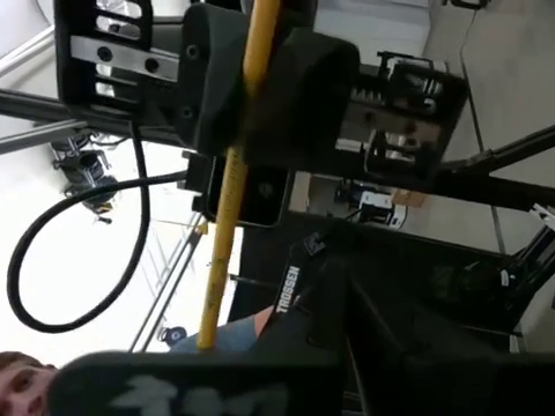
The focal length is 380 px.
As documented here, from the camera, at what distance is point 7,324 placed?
2463 millimetres

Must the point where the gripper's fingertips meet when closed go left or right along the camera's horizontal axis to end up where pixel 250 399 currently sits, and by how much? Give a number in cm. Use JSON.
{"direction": "left", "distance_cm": 2.1}

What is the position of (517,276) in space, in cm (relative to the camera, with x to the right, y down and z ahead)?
(45.8, 13.1, 67.3)

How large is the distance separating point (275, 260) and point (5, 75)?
185.2 cm

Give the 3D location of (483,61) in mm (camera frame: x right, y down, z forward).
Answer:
(2066, -1465, 3562)

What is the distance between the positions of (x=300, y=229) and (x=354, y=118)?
191.2 centimetres

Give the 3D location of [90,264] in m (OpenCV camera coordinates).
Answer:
(-1.503, 0.455, 3.115)

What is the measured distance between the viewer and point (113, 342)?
11.301 ft

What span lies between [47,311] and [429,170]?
317.8cm

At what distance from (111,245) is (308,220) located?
2.085 metres

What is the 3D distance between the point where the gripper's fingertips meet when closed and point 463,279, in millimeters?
762

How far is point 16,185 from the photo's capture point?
2.388m

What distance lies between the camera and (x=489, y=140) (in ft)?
10.146

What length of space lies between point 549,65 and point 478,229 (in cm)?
135.6

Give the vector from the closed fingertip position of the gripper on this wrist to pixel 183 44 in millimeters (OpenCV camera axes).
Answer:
(-55, -82, 39)

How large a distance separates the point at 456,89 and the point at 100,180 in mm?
2947

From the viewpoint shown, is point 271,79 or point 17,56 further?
point 17,56

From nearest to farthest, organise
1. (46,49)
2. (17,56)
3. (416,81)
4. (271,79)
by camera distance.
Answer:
(271,79) → (416,81) → (17,56) → (46,49)

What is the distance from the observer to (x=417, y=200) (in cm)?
510.4

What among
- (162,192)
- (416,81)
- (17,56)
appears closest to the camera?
(416,81)

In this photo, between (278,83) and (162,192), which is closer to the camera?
(278,83)

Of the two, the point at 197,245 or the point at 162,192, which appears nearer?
the point at 197,245

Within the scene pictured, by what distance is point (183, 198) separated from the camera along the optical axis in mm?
3970

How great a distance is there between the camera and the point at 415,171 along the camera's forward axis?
17.6 cm

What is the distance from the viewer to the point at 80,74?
0.171 meters

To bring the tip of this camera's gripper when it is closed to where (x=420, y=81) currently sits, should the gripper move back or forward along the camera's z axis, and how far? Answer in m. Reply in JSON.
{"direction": "forward", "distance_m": 0.059}

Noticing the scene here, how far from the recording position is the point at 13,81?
226.5 cm
